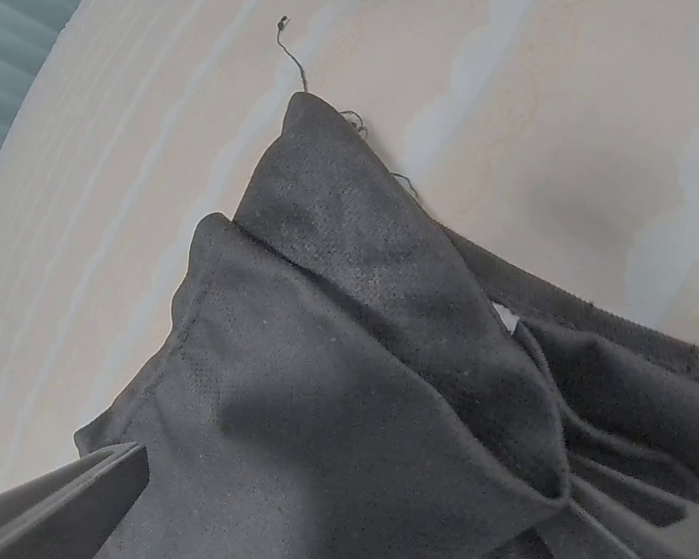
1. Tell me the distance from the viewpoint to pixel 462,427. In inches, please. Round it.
It's about 3 inches away.
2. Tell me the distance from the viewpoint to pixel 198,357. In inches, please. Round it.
It's about 5 inches away.
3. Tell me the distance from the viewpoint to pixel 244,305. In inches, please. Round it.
It's about 5 inches away.
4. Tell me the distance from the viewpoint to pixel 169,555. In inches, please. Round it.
It's about 5 inches away.
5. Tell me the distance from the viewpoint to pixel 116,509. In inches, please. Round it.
It's about 3 inches away.
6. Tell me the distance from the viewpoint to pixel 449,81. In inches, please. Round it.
It's about 4 inches away.
